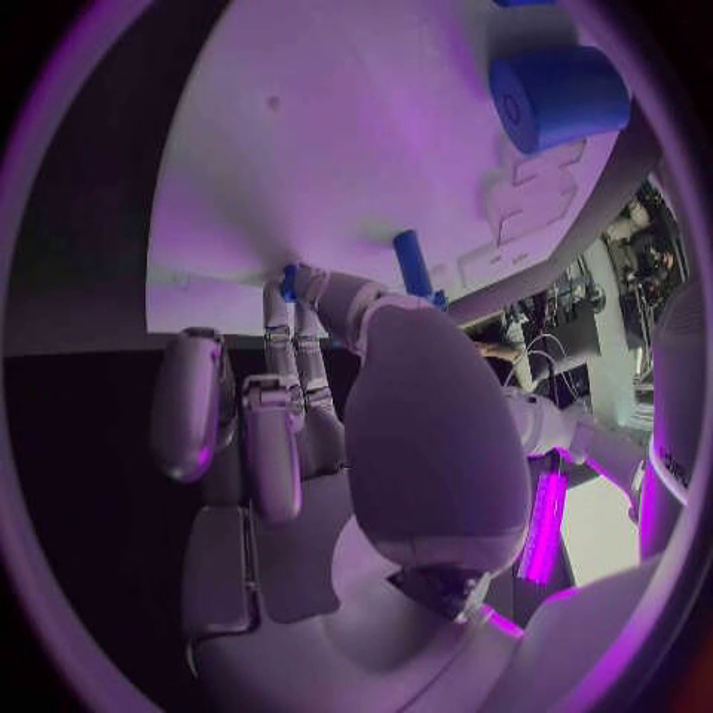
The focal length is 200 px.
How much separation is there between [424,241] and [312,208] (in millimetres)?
93

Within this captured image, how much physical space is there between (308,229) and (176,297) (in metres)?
0.110

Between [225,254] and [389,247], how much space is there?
0.366 ft

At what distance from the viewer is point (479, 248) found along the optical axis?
6.54 inches

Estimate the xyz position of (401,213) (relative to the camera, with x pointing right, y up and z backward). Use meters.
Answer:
(0.030, 0.069, -0.107)

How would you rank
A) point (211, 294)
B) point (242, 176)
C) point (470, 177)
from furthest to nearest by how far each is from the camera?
point (211, 294), point (470, 177), point (242, 176)

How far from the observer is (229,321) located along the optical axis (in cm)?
18.0

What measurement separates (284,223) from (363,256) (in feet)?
0.217

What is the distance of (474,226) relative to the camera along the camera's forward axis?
132mm

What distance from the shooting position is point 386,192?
0.297ft

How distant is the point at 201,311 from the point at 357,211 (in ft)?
0.473

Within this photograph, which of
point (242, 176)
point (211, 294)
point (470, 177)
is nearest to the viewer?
point (242, 176)

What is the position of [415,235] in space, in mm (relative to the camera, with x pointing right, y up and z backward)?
(40, 61, -114)

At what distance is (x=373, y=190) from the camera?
0.089 m

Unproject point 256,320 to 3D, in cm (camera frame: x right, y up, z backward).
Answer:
(-10.3, 3.0, -19.8)

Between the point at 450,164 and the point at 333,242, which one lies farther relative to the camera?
the point at 333,242

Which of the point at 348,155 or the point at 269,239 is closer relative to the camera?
the point at 348,155

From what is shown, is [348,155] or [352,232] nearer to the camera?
[348,155]

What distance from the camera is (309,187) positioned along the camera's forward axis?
7.8 centimetres

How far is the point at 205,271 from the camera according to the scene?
10.3 centimetres

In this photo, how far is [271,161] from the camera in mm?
61

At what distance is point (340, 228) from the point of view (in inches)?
4.25

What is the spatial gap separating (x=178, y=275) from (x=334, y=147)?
11.2 centimetres
